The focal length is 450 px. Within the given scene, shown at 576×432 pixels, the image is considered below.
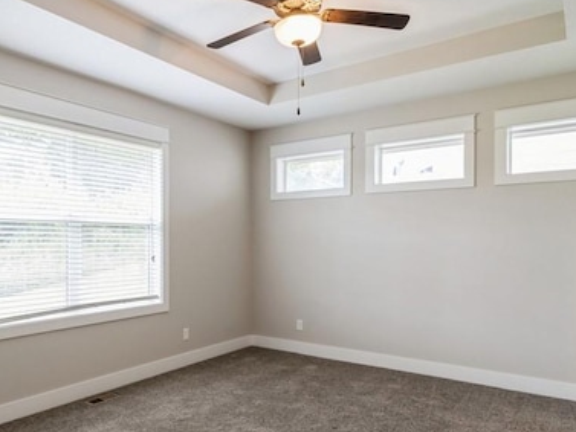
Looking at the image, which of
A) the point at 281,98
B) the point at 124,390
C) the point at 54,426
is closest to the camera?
the point at 54,426

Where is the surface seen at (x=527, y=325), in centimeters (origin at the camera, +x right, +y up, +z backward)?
(206, -97, -410)

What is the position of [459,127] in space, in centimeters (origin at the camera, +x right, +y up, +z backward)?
(157, 81, -450)

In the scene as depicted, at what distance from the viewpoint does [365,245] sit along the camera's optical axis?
493 cm

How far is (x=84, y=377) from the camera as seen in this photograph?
3596 millimetres

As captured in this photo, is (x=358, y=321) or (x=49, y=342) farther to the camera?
(x=358, y=321)

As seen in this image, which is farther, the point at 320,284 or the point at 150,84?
the point at 320,284

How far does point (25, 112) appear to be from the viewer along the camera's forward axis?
3322mm

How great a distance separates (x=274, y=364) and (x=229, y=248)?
4.76ft

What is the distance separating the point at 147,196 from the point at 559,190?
3.65 metres

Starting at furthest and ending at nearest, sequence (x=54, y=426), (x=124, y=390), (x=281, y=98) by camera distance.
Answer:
1. (x=281, y=98)
2. (x=124, y=390)
3. (x=54, y=426)

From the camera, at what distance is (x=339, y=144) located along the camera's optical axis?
16.8ft

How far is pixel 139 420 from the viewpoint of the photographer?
3118 millimetres

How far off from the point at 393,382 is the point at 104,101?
366 centimetres

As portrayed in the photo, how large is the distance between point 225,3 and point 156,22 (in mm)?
579

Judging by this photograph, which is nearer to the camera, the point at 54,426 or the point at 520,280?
the point at 54,426

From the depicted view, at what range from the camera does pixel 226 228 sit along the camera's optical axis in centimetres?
531

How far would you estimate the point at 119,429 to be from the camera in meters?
2.95

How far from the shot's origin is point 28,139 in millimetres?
3367

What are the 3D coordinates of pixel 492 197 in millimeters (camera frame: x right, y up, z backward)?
(1822, 146, -4336)

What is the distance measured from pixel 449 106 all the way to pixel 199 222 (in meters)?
2.75

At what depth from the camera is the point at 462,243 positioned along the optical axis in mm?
4451

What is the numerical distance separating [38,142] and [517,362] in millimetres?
4446
